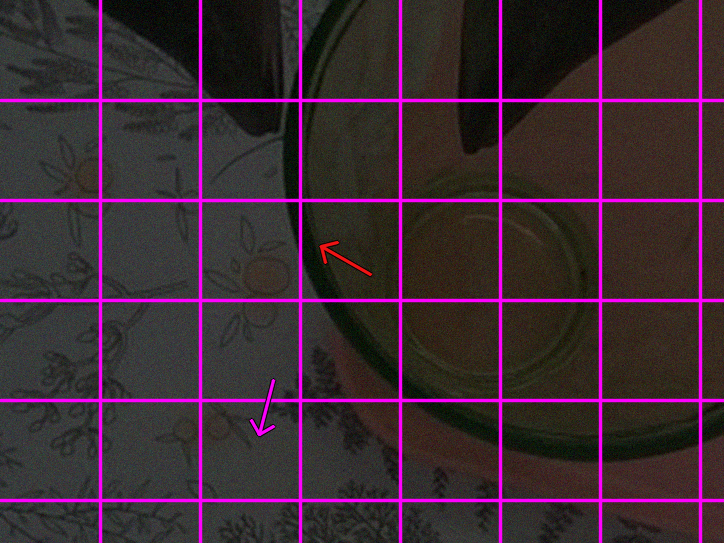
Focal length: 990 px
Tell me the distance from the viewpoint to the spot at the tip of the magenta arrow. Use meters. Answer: Approx. 0.270m
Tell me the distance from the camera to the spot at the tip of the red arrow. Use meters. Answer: Approx. 0.133m
